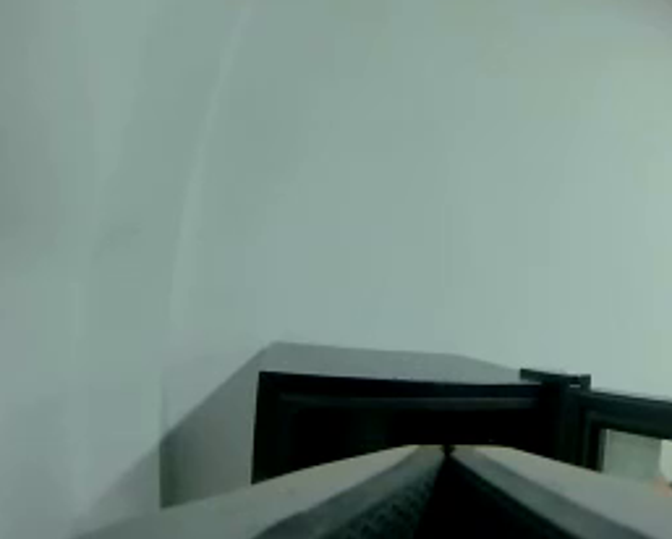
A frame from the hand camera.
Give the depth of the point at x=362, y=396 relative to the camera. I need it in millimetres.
Its depth is about 419 mm.
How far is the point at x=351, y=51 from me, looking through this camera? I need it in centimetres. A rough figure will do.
82 cm or so.
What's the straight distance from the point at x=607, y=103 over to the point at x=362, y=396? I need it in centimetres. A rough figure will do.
That's roughly 114 cm.
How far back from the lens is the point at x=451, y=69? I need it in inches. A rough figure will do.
The depth is 34 in.
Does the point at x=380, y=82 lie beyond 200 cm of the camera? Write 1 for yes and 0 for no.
0
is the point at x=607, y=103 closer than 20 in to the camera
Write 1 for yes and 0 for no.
0
